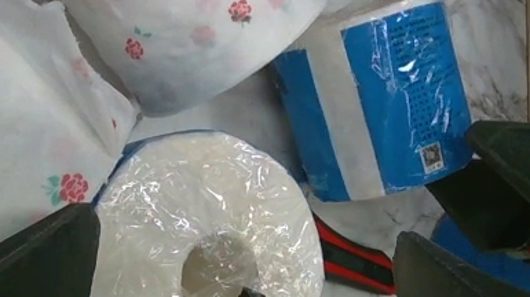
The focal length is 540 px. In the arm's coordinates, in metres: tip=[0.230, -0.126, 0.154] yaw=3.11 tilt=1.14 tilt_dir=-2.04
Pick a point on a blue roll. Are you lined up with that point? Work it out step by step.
Blue roll: pixel (371, 84)
Spot straight below the gripper: (162, 242)
Offset right in the picture: about 0.135 m
Offset up in the picture: about 0.081 m
Picture right, in the arm's axes = (cos(yaw), sin(yaw)) = (cos(3.11), sin(3.11)) = (-1.000, 0.032)
Picture up, in the arm's axes = (-sin(yaw), cos(yaw)) = (-0.032, -1.000)
Move = offset right * picture right + offset up * picture up = 0.135 * (-1.000, 0.032) + 0.081 * (-0.032, -1.000) = (-0.138, -0.077) m
New position = tip + move = (0.230, -0.126) + (-0.138, -0.077) = (0.092, -0.203) m
Distance to move = sqrt((-0.138)^2 + (-0.077)^2) = 0.158 m
Lined up (within 0.02 m)? 0.158 >= 0.02, so no
